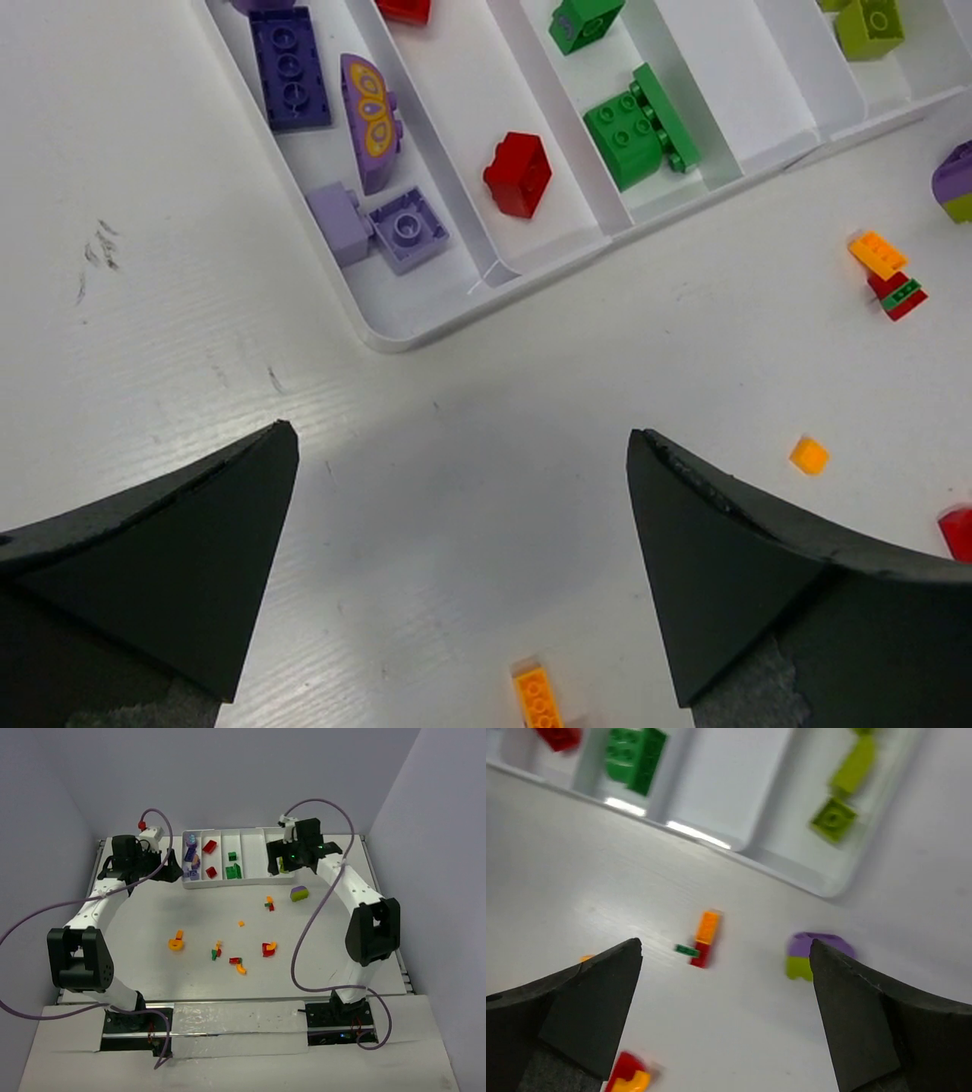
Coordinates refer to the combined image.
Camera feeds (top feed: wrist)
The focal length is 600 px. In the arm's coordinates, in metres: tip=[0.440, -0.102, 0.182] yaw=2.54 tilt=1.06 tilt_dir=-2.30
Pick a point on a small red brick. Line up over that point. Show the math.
Small red brick: at (516, 170)
Where the gripper would land: (407, 453)
Offset right in the image ≈ 0.049 m
Offset up in the image ≈ 0.145 m
Image right, in the arm's axes = (cos(yaw), sin(yaw)) = (cos(2.54), sin(2.54)) = (-0.824, 0.566)
Image up, in the arm's axes = (-sin(yaw), cos(yaw)) = (-0.566, -0.824)
Move = offset right × image right + offset up × image up = 0.049 × (-0.824, 0.566) + 0.145 × (-0.566, -0.824) = (-0.122, -0.092) m
Goal = tip + move = (0.440, -0.102) + (-0.122, -0.092) = (0.318, -0.194) m
Length of the move = √((-0.122)² + (-0.092)²) = 0.153 m
Already lined up (within 0.02 m)? 0.153 ≥ 0.02, so no
